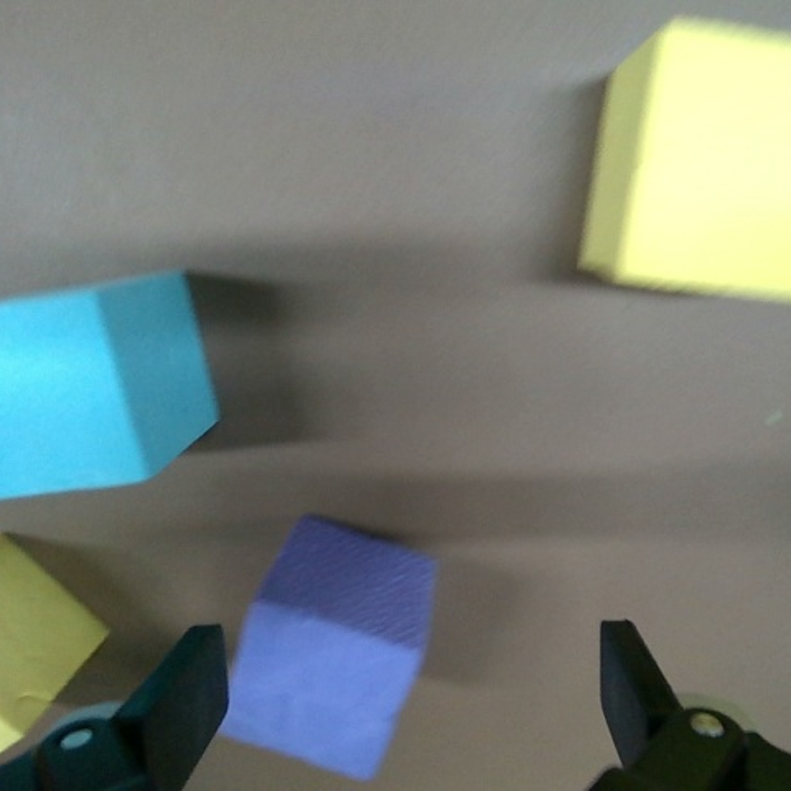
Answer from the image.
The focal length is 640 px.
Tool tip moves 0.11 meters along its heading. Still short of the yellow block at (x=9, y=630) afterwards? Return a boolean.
False

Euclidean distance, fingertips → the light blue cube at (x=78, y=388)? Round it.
I estimate 0.12 meters.

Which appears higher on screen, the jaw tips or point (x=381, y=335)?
In the image, point (x=381, y=335) appears higher than the jaw tips.

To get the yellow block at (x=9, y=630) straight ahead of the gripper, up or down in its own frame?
For pointing at the yellow block at (x=9, y=630), the required vertical shift in gripper coordinates is down.

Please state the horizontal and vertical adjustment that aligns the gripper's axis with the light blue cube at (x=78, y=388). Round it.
Aligning the claw with the light blue cube at (x=78, y=388) in the gripper frame takes 0.10 meters to the left and 0.06 meters up.

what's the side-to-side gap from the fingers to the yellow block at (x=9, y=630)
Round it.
0.16 meters to the left to line up with the yellow block at (x=9, y=630).

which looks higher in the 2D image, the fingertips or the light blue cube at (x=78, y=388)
The light blue cube at (x=78, y=388) is higher in the 2D image.

